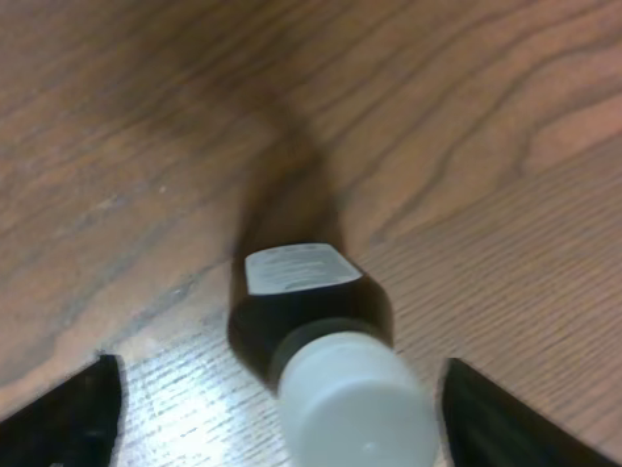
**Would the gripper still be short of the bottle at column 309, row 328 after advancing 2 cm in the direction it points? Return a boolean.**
false

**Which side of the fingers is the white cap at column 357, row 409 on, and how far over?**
right by 0.014 m

